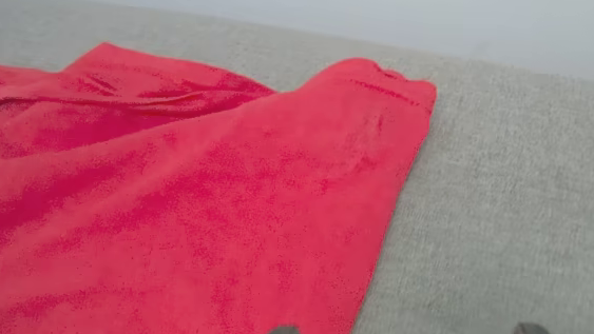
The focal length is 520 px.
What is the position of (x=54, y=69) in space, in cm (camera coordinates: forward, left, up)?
(35.5, 14.3, 5.7)

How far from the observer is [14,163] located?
0.296m

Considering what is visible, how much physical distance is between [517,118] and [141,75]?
21.7 cm

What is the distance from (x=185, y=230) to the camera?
0.268 m

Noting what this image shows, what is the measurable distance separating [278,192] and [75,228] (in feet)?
0.326

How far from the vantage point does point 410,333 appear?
21.6 cm

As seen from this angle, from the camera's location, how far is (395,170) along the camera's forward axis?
266mm

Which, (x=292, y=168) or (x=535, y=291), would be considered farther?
(x=292, y=168)

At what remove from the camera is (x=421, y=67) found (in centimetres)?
30.4

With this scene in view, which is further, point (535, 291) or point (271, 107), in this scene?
point (271, 107)

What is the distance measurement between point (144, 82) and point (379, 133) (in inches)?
5.59

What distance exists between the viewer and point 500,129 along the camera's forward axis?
27.4cm

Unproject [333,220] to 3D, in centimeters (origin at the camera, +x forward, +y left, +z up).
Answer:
(25.5, -1.8, -2.6)

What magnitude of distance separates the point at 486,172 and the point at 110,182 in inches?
7.60

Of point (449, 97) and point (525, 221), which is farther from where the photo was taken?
point (449, 97)

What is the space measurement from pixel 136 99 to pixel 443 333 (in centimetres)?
21.3

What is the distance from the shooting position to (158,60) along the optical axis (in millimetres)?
345

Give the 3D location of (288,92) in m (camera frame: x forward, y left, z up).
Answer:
(0.306, 0.004, 0.041)

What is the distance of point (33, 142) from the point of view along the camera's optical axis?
1.018 ft

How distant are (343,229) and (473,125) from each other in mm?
93

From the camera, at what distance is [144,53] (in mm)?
356
